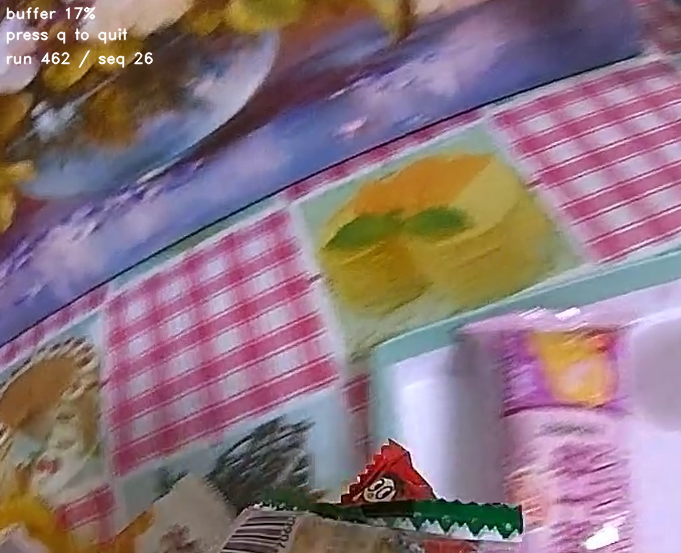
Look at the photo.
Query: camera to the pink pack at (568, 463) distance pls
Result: 0.166 m.
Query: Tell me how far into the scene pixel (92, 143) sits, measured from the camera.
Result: 0.319 m.
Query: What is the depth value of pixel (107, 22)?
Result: 0.287 m.
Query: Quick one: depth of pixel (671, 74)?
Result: 0.307 m.
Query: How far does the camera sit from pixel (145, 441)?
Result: 0.279 m.
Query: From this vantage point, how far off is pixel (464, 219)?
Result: 0.290 m.
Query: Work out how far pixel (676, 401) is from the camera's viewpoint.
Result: 0.200 m.
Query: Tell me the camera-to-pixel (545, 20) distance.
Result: 0.310 m.
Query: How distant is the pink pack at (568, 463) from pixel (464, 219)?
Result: 0.148 m.
